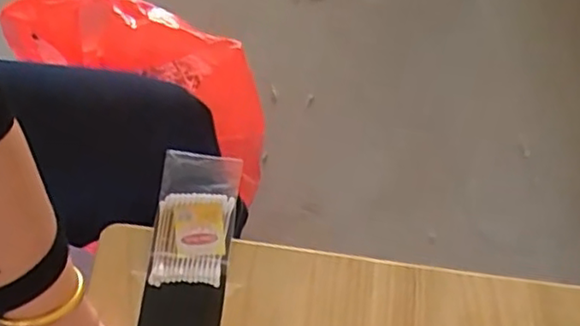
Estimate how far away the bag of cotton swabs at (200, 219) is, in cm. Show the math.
Edges: (204, 155), (186, 283)
Real span ≈ 10.5 cm
Span in the image = √((204 - 186)² + (283 - 155)²) = 129 px
Focal length ≈ 660 px
Distance from the camera = focal length × real span / span in the image = 660 × 10.5 / 129 = 53.7 cm
